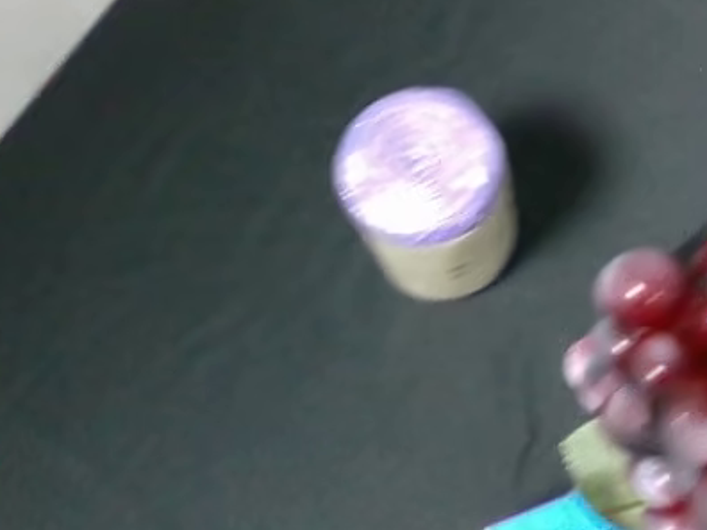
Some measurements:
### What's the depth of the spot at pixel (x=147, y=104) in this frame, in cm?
Roughly 58.3 centimeters

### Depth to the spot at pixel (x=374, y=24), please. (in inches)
Roughly 22.5 inches

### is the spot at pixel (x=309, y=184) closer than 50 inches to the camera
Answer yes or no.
Yes

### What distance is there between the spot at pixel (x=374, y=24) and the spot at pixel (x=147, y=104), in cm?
Roughly 12.8 centimeters

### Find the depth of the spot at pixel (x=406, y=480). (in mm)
Roughly 509 millimeters

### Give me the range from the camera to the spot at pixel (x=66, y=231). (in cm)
Roughly 57.2 centimeters

